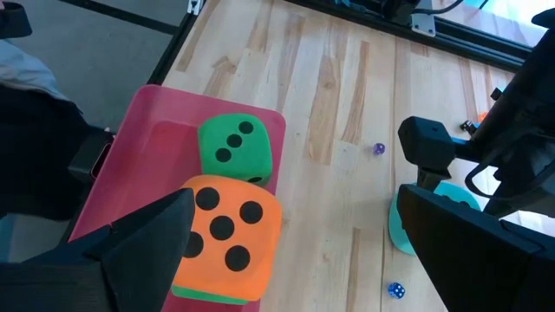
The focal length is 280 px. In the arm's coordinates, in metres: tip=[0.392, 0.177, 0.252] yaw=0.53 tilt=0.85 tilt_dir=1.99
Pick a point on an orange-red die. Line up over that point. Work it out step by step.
Orange-red die: pixel (227, 238)
Spot straight below the gripper: (273, 248)
Gap right in the image ≈ -0.033 m
Gap up in the image ≈ 0.004 m
Image right, in the arm's axes = (cos(yaw), sin(yaw)) = (cos(0.53), sin(0.53)) = (0.863, 0.506)
Image up, in the arm's axes = (-sin(yaw), cos(yaw)) = (-0.506, 0.863)
Move = gap right × image right + gap up × image up = -0.033 × (0.863, 0.506) + 0.004 × (-0.506, 0.863) = (-0.031, -0.013) m
Target = tip + move = (0.392, 0.177) + (-0.031, -0.013) = (0.361, 0.164) m
Distance to move = √((-0.031)² + (-0.013)²) = 0.034 m
Lined up already (within 0.02 m)? 0.034 ≥ 0.02, so no
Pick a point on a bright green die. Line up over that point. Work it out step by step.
Bright green die: pixel (234, 149)
Spot straight below the gripper: (273, 248)
Gap right in the image ≈ -0.036 m
Gap up in the image ≈ 0.114 m
Image right, in the arm's axes = (cos(yaw), sin(yaw)) = (cos(0.53), sin(0.53)) = (0.863, 0.506)
Image up, in the arm's axes = (-sin(yaw), cos(yaw)) = (-0.506, 0.863)
Move = gap right × image right + gap up × image up = -0.036 × (0.863, 0.506) + 0.114 × (-0.506, 0.863) = (-0.089, 0.080) m
Target = tip + move = (0.392, 0.177) + (-0.089, 0.080) = (0.303, 0.257) m
Distance to move = √((-0.089)² + 0.080²) = 0.120 m
Lined up already (within 0.02 m)? 0.120 ≥ 0.02, so no
